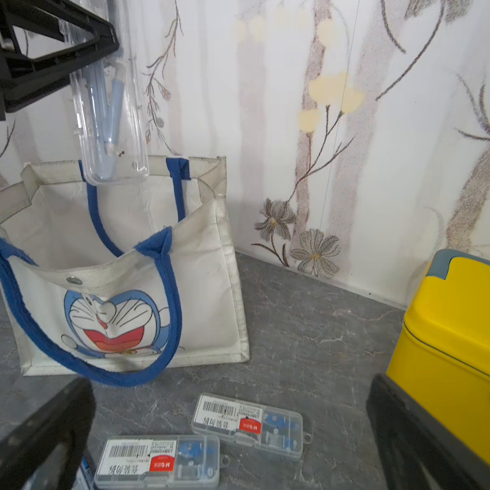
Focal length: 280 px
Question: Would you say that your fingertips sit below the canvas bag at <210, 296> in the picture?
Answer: yes

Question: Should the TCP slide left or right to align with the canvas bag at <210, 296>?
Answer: left

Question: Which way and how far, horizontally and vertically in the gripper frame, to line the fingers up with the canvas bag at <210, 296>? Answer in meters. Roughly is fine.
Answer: left: 0.02 meters, down: 0.12 meters

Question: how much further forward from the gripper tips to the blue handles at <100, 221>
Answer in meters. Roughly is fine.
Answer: roughly 0.33 meters

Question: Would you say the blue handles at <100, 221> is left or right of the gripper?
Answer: left

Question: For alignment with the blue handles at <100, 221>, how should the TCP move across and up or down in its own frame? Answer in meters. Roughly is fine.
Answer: left: 0.20 meters, down: 0.08 meters

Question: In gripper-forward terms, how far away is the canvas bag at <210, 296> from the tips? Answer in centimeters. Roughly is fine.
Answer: roughly 21 centimeters

